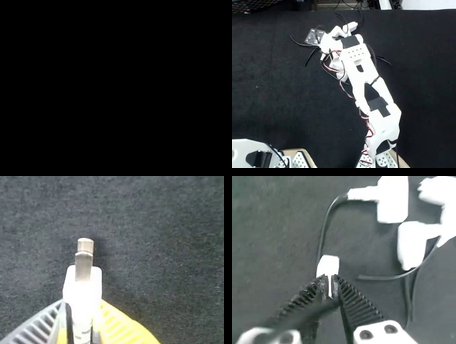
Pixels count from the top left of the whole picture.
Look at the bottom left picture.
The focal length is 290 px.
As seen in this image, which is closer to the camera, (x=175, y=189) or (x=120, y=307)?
(x=175, y=189)

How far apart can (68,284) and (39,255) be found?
0.070 ft

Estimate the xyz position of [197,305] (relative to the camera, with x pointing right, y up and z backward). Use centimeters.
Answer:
(4.1, -2.2, -14.2)

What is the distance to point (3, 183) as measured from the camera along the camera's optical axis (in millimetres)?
112

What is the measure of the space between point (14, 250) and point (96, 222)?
0.04 meters

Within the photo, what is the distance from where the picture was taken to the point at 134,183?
116 millimetres

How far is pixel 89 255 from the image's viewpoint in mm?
110

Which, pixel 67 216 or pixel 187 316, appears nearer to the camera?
pixel 67 216

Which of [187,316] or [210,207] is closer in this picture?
[210,207]

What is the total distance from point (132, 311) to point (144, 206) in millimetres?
52

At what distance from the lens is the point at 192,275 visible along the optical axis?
0.444 ft

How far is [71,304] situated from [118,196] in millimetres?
48

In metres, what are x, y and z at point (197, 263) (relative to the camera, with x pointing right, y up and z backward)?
(0.038, -0.002, -0.133)

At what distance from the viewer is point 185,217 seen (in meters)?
0.12

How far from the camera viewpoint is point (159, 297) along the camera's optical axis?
0.456 feet

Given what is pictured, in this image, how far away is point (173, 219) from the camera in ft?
0.40

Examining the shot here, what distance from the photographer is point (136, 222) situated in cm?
12.3

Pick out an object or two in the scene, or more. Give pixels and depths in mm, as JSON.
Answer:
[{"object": "white plug", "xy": [81, 295], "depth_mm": 114}]
